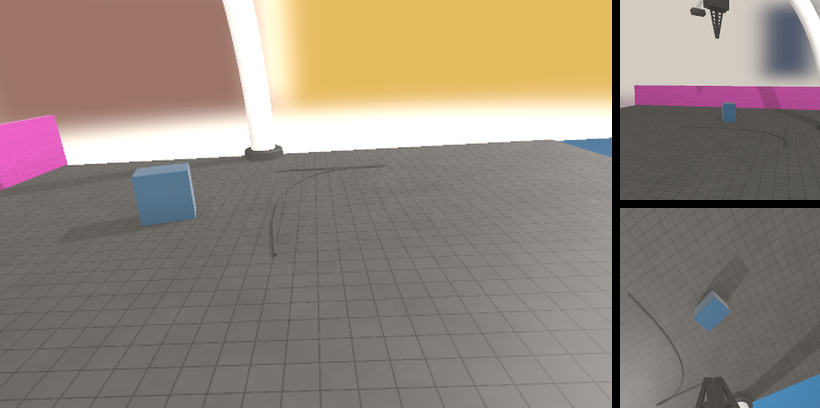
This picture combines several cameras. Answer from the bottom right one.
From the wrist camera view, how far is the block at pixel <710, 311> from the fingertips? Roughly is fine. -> 10 inches.
